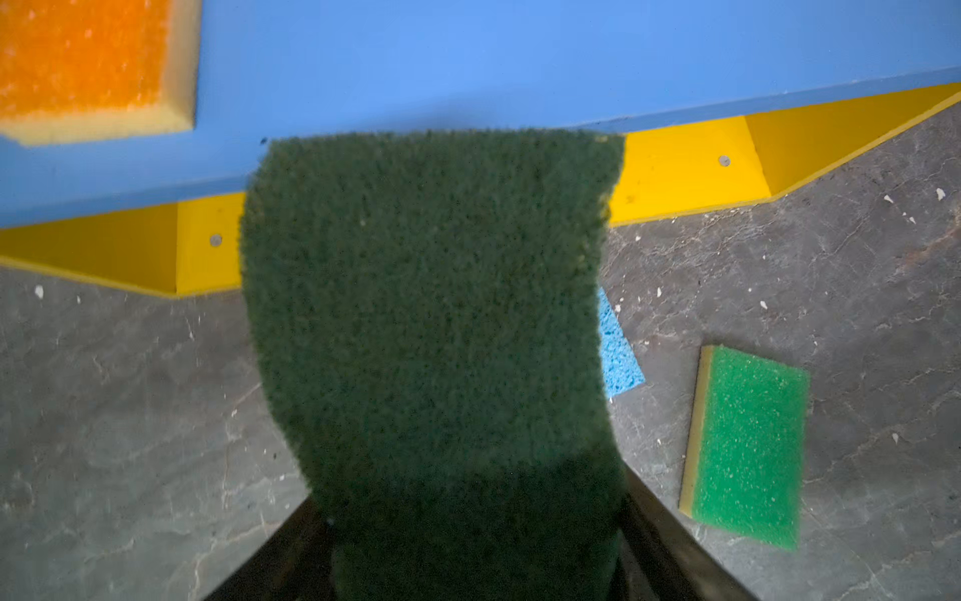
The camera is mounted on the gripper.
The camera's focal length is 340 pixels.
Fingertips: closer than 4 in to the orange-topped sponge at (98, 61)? no
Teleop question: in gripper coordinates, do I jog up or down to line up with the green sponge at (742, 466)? down
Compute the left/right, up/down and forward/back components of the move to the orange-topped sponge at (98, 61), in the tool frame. left by 0.148 m, up by 0.102 m, forward by 0.095 m
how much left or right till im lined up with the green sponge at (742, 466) right by 0.182 m
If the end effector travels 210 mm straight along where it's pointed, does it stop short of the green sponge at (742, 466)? no
